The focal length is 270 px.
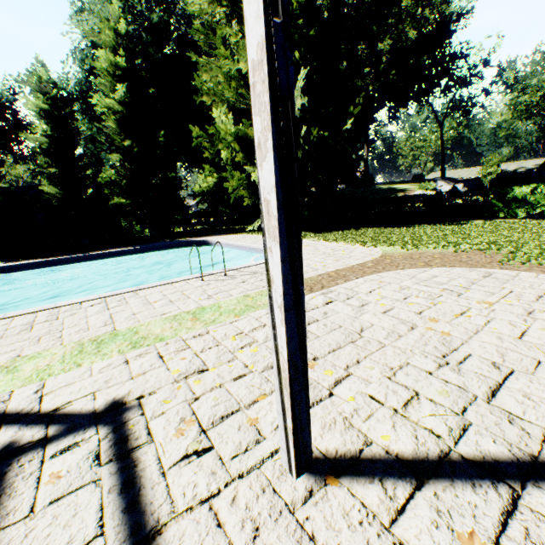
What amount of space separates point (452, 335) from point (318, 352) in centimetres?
179

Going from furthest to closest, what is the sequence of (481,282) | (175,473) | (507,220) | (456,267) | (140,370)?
1. (507,220)
2. (456,267)
3. (481,282)
4. (140,370)
5. (175,473)

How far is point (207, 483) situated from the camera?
187 cm

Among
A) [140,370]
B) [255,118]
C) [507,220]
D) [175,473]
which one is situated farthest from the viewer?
[507,220]

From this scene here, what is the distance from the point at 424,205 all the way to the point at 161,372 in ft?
68.7

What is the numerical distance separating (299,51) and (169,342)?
1873 cm

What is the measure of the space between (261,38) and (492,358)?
3.63 metres

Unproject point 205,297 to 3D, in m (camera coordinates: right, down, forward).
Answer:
(-1.43, 0.54, 5.85)

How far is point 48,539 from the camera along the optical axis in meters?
1.61

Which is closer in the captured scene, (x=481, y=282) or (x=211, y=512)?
(x=211, y=512)

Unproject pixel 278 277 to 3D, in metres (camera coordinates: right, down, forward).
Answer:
(0.03, 0.03, 1.53)

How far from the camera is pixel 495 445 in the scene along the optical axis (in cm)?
198

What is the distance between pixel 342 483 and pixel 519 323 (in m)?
3.57

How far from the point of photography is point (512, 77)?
54562mm

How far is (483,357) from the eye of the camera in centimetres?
304

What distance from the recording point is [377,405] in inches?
96.3

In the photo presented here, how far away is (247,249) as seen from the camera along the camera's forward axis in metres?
13.7

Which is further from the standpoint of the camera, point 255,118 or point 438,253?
point 438,253

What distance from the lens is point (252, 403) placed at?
259 centimetres

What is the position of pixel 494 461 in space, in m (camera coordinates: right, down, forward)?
(1.52, 1.30, 1.86)

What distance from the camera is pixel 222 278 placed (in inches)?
288

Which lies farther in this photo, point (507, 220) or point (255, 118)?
point (507, 220)

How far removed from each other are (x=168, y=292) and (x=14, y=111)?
4339cm
